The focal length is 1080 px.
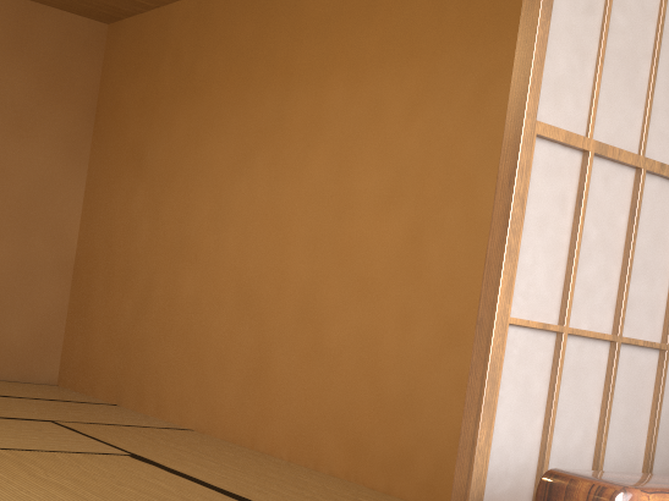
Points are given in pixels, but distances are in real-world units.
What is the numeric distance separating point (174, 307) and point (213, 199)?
0.68m

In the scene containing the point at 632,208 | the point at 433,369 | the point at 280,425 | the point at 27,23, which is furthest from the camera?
the point at 27,23

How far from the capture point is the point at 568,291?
5.62 feet

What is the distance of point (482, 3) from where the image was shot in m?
4.51

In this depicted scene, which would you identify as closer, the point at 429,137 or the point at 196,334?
the point at 429,137

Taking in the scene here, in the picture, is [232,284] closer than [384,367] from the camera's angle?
No

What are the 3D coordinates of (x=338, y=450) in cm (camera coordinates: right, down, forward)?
(2, 89, 480)

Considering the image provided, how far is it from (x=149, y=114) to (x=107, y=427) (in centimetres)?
224

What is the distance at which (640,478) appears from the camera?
1278 mm

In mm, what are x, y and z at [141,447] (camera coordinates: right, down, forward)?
(-870, 889, 4839)

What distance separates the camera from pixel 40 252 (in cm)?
734

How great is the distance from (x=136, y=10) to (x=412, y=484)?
4047 millimetres

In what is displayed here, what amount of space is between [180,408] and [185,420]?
0.09 m

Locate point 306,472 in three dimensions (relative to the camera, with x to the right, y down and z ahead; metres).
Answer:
(-0.13, 0.99, 4.80)

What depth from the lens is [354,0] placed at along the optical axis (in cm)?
525

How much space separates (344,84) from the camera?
17.1 feet

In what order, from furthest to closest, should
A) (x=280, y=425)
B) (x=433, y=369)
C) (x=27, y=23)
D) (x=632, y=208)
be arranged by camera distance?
1. (x=27, y=23)
2. (x=280, y=425)
3. (x=433, y=369)
4. (x=632, y=208)

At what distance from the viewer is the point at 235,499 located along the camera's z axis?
383cm

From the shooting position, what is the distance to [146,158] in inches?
268

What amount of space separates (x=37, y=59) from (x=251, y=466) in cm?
374

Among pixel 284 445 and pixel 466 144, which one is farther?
pixel 284 445

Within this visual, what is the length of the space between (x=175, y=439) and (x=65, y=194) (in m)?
2.68

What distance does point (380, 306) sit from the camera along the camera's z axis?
472 centimetres
